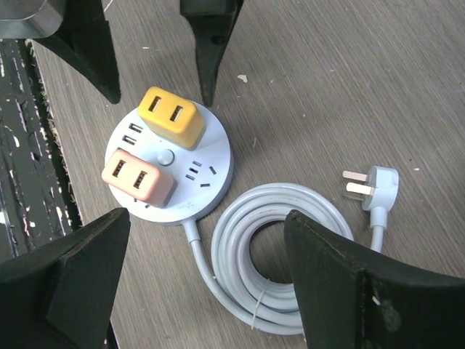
is the yellow plug on the right or left of the robot hand in this shot?
left
Is the round white socket within the 7 cm mark from the gripper's fingertips when measured in a straight line? True or false?
false
